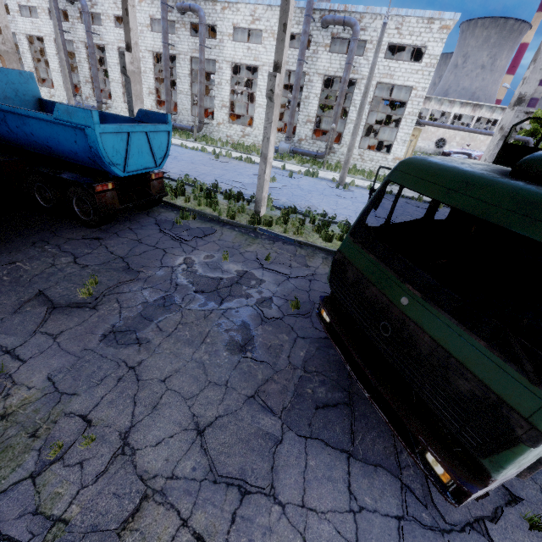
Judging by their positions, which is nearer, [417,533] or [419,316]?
[419,316]

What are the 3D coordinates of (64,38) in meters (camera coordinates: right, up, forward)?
(-22.38, 25.23, 29.41)

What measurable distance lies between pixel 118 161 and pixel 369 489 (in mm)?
8848

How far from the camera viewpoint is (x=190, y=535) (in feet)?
9.41

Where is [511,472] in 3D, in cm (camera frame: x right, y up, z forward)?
(220, -185, 249)

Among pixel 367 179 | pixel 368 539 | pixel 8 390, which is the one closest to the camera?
pixel 368 539

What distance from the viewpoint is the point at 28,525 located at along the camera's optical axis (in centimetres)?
274

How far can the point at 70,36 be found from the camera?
29.9 metres

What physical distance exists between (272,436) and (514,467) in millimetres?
2649

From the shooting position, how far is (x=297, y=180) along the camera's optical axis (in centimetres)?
1805

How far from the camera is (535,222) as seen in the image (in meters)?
2.25

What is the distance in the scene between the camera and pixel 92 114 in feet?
20.8

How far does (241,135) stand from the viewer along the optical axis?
28.2 meters

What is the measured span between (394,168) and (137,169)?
24.1ft

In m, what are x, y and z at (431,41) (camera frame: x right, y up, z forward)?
(11.98, 17.17, 20.23)

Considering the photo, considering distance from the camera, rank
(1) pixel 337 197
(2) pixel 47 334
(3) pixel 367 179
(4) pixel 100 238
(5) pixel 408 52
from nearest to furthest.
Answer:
1. (2) pixel 47 334
2. (4) pixel 100 238
3. (1) pixel 337 197
4. (3) pixel 367 179
5. (5) pixel 408 52

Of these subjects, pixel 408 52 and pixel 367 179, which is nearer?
pixel 367 179

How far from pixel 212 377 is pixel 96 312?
2773 mm

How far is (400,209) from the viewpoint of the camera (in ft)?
51.1

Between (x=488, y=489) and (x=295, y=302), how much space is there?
416cm

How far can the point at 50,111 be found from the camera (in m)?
9.98

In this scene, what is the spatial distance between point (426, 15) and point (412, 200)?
1388cm

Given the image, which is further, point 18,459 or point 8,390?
point 8,390
